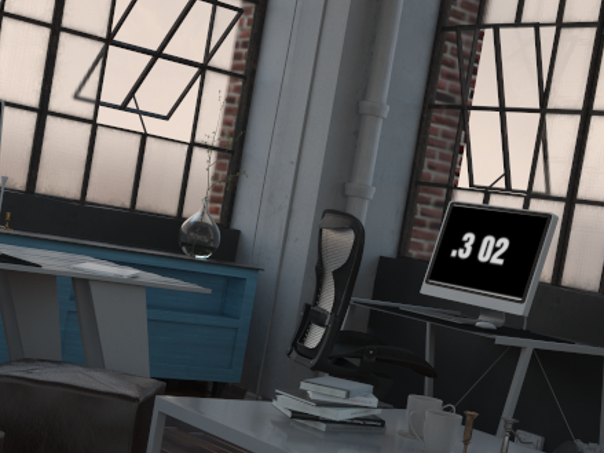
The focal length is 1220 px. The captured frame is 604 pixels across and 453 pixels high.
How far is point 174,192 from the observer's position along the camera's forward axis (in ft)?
23.7

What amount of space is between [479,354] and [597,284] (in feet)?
2.44

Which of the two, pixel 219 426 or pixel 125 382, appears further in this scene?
pixel 125 382

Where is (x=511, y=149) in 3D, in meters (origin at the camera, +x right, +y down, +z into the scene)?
(1.14, -0.42, 6.64)

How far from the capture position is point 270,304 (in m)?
6.97

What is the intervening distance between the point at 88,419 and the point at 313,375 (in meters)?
3.39

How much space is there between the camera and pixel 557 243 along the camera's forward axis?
6.12 metres

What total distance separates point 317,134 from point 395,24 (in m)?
0.74

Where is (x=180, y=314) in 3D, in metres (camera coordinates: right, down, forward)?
(-0.63, 0.46, 6.45)

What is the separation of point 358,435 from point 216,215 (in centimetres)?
417

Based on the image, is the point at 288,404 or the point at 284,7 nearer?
the point at 288,404

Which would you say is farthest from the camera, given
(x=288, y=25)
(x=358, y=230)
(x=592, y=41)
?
(x=288, y=25)

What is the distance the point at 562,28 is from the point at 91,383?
12.1ft

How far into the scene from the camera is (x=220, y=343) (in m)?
6.62

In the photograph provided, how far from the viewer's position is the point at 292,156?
7.00m

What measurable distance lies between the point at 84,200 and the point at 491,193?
7.35 ft

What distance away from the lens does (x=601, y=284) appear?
19.3 feet

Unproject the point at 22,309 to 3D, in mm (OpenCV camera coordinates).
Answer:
(-1138, 342, 5101)

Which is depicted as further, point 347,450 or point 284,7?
point 284,7

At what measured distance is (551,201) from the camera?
6.24 m

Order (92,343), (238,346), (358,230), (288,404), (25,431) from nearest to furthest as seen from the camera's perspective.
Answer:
(288,404)
(25,431)
(92,343)
(358,230)
(238,346)

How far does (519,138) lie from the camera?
6.57 metres

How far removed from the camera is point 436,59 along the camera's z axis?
7.10 meters
